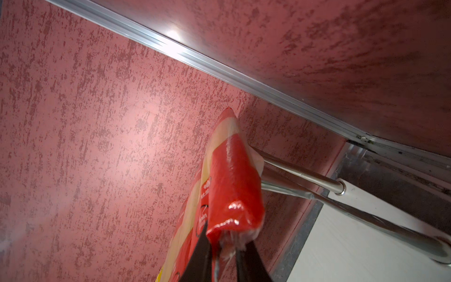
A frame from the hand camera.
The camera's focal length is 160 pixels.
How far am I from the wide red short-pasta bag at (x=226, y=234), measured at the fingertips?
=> 27mm
